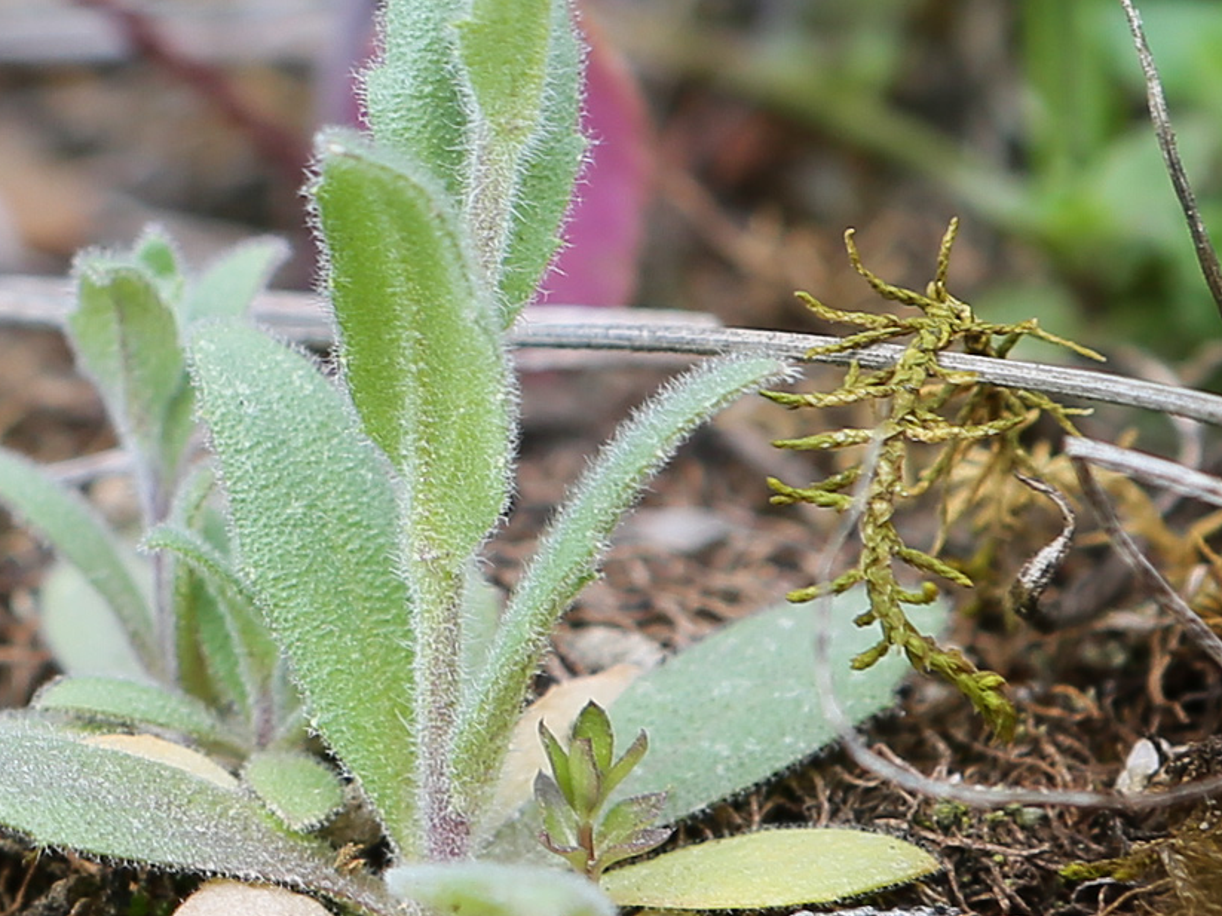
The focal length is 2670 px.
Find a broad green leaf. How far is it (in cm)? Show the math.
Location: (319, 553)
Opposite edges: (241, 324), (412, 846)
Span in pixels = sqrt((412 - 241)**2 + (846 - 324)**2) = 549 px
Actual span ~ 2.5 cm
Depth = focal length * actual span / span in pixels = 2670 * 2.5 / 549 = 12.2 cm
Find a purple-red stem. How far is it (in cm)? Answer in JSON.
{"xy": [128, 23], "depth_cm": 19.5}
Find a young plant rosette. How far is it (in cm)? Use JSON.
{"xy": [422, 518], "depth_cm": 11.8}
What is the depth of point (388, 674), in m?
0.124
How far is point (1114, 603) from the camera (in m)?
0.140
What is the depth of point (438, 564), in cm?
11.9
